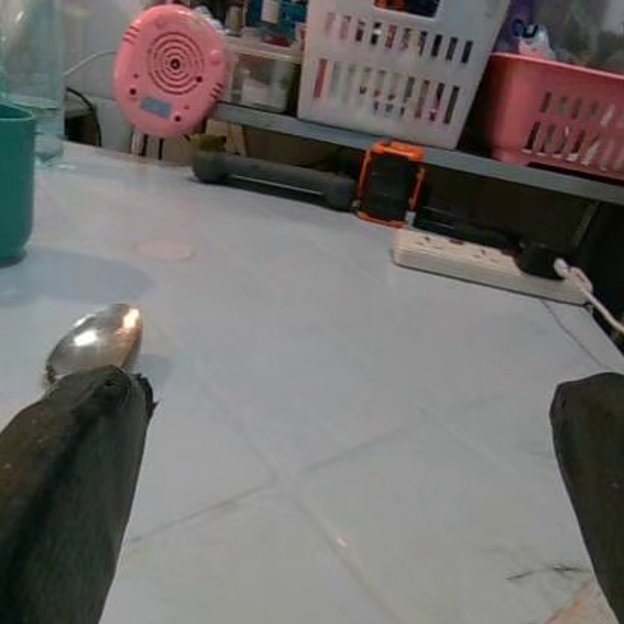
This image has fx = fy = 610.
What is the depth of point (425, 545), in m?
0.240
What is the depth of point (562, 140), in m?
0.755
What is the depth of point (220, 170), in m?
0.733
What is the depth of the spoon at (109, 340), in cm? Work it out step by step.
True span ~ 4.3 cm
Opposite edges: (51, 351), (141, 334)
Span in the image = sqrt((141 - 51)**2 + (351 - 334)**2) = 92 px
Depth = focal length * true span / span in the image = 610 * 4.3 / 92 = 28.5 cm
